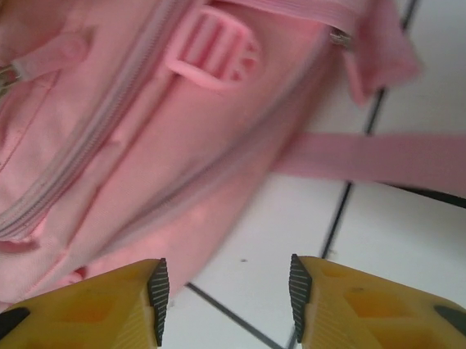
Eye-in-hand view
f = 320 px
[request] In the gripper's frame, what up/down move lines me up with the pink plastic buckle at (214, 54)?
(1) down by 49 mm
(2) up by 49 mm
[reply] (2)
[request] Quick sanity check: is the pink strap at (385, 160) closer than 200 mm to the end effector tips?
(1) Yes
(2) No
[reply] (1)
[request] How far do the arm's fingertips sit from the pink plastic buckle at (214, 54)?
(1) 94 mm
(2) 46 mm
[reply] (1)
